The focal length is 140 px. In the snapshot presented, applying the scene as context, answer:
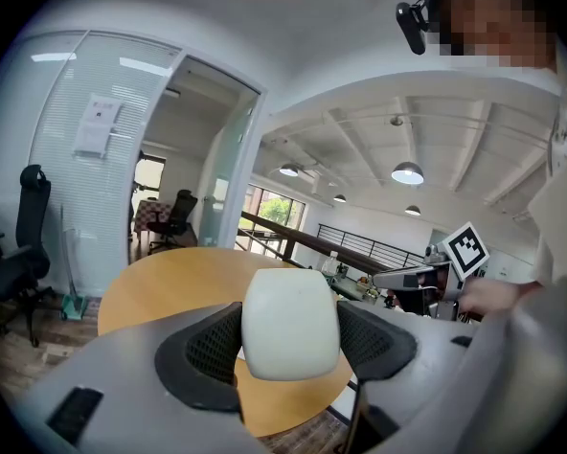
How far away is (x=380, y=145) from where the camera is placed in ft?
10.338

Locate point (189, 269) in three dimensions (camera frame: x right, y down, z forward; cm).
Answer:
(-43.5, 19.3, 58.3)

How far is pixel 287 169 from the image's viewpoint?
3687 millimetres

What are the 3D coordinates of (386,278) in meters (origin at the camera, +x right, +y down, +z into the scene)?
(0.175, 0.086, 0.204)

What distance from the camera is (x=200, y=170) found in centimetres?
357.9

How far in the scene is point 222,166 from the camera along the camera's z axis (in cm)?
166.3

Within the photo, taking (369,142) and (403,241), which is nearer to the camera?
(369,142)

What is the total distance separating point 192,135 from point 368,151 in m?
4.964

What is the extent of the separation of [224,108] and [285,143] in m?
2.071

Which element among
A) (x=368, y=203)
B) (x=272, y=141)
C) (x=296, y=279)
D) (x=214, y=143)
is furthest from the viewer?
(x=368, y=203)

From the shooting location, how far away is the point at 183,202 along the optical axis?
220.5cm

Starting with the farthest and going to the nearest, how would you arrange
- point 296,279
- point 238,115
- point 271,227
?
point 238,115 > point 271,227 > point 296,279

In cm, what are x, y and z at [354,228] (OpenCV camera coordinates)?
(324.3, 5.2, 613.6)

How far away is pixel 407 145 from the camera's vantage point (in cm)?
261.9

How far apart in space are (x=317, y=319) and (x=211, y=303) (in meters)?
0.495

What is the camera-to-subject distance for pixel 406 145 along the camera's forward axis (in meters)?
2.640

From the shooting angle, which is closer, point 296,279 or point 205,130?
point 296,279

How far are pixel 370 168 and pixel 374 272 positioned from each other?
482.4cm

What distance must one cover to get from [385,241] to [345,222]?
1995 mm

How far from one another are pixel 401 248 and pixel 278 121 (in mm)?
6159

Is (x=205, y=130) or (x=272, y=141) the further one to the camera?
(x=272, y=141)

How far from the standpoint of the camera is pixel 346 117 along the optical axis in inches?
103.22

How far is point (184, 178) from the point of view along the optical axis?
3372mm
